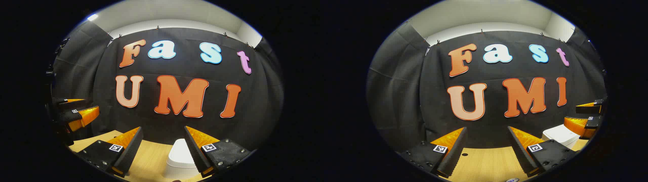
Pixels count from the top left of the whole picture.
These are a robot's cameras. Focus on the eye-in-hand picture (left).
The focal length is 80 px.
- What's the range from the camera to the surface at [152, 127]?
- 60.4 cm
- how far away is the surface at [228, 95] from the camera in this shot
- 43.7 cm
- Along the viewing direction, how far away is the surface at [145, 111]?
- 60.0 cm
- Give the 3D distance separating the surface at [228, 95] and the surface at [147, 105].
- 60.0 cm
